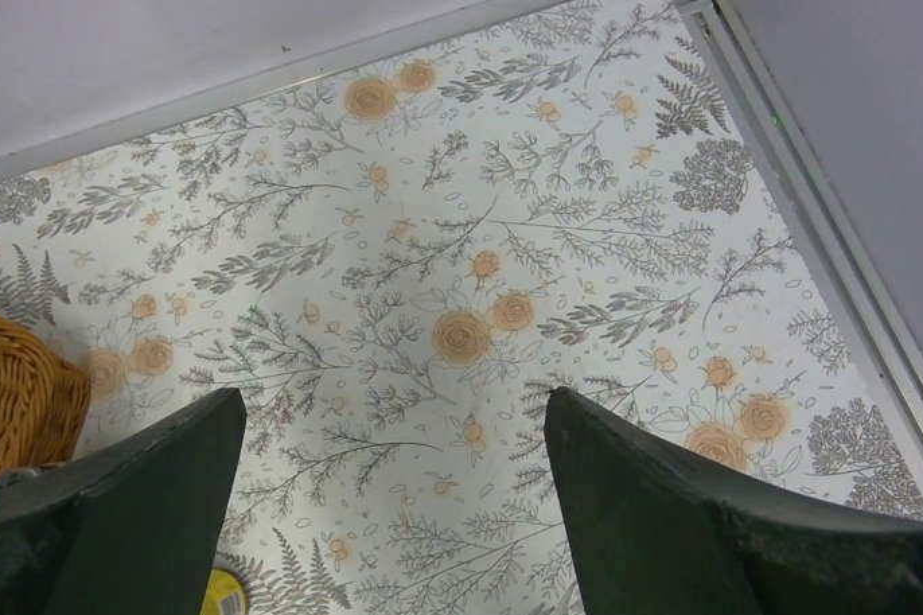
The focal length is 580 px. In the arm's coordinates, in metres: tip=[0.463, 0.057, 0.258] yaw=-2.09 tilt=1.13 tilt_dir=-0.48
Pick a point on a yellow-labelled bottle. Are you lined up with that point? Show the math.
Yellow-labelled bottle: at (224, 602)
Spot straight below the gripper: (423, 451)
Error right in the image ≈ -0.116 m
Error up in the image ≈ -0.088 m
Image right, in the arm's axes = (cos(yaw), sin(yaw)) = (cos(-2.09), sin(-2.09)) = (-0.496, -0.868)
Image up, in the arm's axes = (-sin(yaw), cos(yaw)) = (0.868, -0.496)
Move = error right × image right + error up × image up = -0.116 × (-0.496, -0.868) + (-0.088) × (0.868, -0.496) = (-0.019, 0.144) m
Goal = tip + move = (0.463, 0.057) + (-0.019, 0.144) = (0.444, 0.201) m
Distance to move = √((-0.019)² + 0.144²) = 0.145 m
Lined up (within 0.02 m)? 0.145 ≥ 0.02, so no
